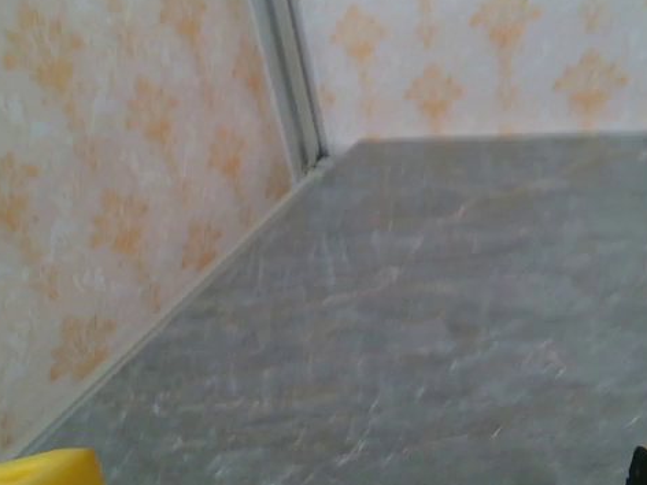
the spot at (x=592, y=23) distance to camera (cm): 45.2
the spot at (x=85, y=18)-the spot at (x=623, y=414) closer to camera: spot at (x=623, y=414)
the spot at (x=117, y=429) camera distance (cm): 26.1
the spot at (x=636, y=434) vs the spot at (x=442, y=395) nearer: spot at (x=636, y=434)
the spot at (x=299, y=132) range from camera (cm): 59.3
